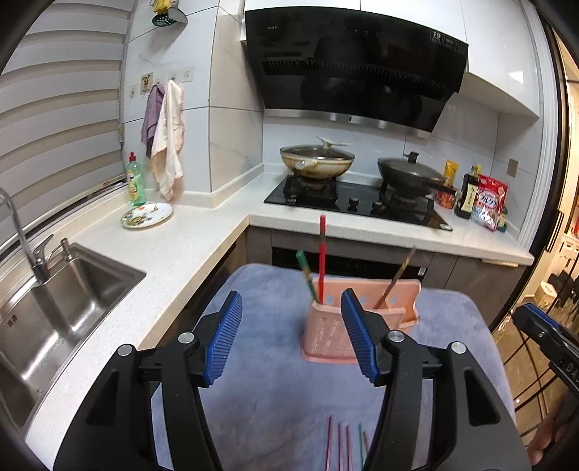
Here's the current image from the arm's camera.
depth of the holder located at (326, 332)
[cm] Roughly 30.4 cm.
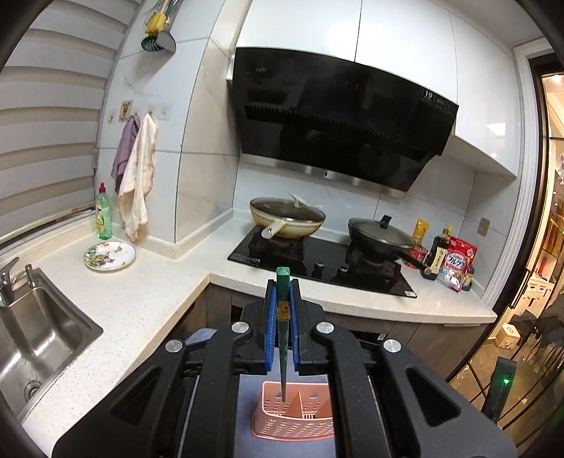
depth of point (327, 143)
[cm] Roughly 91.1 cm.
